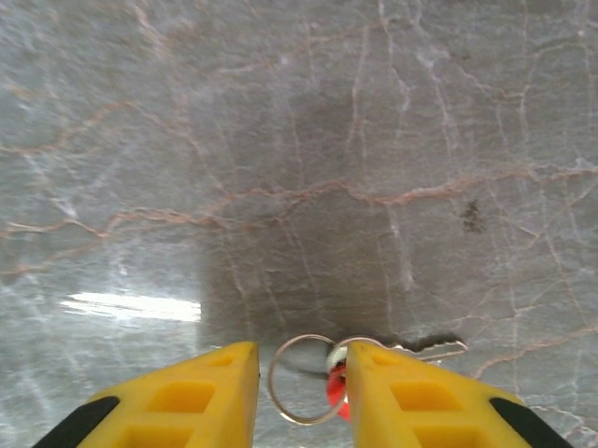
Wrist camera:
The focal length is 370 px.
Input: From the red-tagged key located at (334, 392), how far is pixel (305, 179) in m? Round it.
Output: 0.06m.
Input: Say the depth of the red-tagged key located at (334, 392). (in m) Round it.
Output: 0.10m.
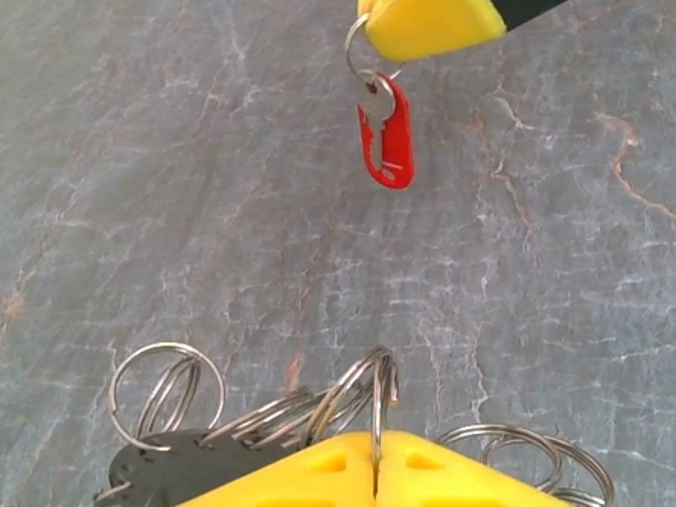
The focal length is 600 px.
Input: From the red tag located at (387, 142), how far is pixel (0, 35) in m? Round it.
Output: 0.52m.
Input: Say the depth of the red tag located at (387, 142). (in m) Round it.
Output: 0.21m.
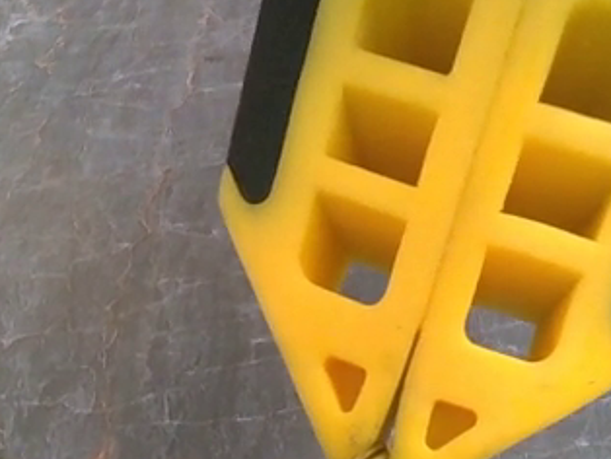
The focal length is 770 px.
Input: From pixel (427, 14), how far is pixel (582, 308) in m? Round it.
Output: 0.04m.
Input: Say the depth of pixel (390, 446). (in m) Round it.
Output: 0.08m.
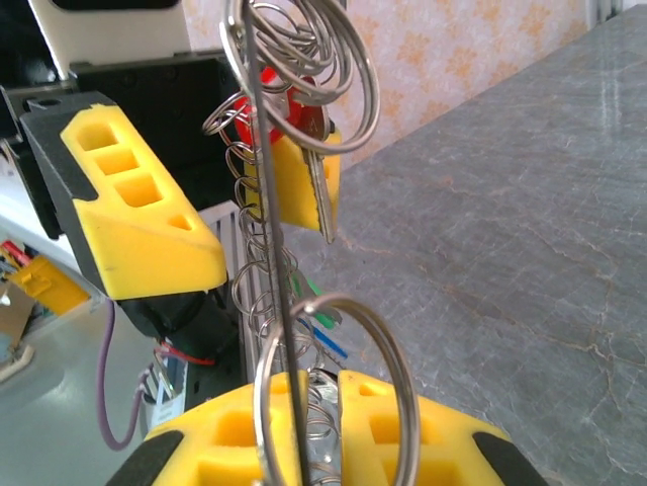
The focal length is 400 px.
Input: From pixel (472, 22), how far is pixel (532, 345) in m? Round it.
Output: 0.57m.
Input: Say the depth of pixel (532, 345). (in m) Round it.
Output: 0.30m.
